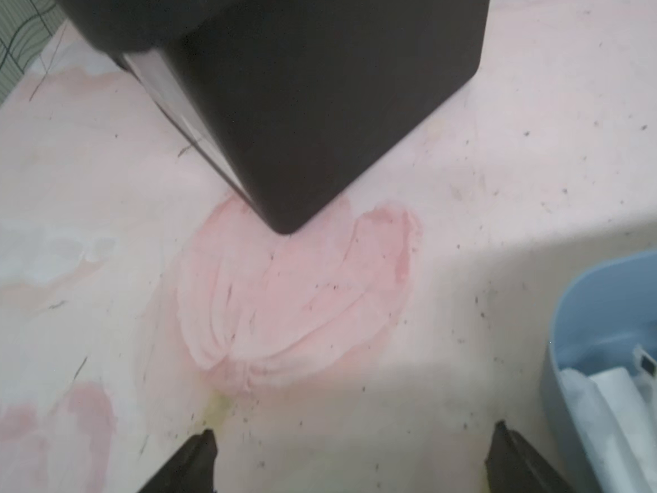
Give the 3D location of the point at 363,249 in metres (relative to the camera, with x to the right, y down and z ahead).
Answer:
(0.016, 0.001, 0.163)

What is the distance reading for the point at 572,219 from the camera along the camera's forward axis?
0.145 meters

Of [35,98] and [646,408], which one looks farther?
[35,98]

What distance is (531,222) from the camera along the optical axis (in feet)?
0.488

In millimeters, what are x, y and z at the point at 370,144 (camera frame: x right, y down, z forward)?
(20, -44, 173)

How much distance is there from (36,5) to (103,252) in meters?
0.335

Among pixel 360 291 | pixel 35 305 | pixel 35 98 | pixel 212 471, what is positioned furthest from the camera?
pixel 35 98

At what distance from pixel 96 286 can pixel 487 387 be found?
181 mm

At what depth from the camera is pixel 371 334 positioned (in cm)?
14.3

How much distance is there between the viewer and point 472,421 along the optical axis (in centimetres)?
11.9

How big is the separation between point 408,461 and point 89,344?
144 mm

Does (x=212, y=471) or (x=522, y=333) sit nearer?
(x=212, y=471)

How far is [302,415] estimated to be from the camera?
134 millimetres

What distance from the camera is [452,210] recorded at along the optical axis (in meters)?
0.162

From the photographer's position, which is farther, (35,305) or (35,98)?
(35,98)

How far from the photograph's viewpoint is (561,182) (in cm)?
15.5

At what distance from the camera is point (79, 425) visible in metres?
0.156

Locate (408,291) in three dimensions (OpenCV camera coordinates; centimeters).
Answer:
(3.2, 1.7, 14.8)

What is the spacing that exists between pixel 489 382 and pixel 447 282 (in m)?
0.037

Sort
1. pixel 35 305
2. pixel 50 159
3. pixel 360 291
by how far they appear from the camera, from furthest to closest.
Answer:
pixel 50 159 > pixel 35 305 > pixel 360 291

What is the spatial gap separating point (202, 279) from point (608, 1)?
270 mm

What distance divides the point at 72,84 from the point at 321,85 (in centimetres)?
28.7

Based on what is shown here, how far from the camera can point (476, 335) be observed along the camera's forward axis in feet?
0.434
